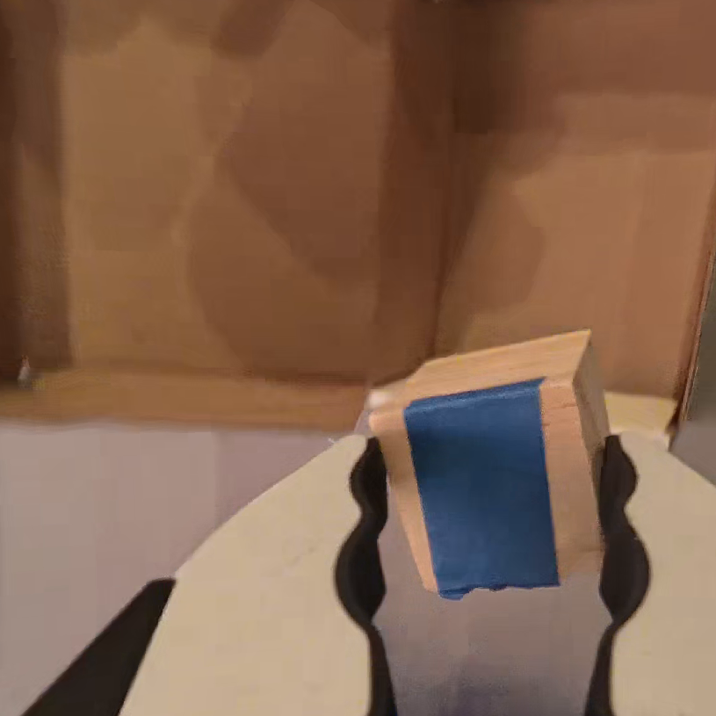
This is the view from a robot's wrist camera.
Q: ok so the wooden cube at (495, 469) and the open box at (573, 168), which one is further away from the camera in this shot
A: The open box.
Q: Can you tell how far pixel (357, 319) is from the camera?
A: 24.6 centimeters.
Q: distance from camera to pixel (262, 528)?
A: 10.2 centimeters.
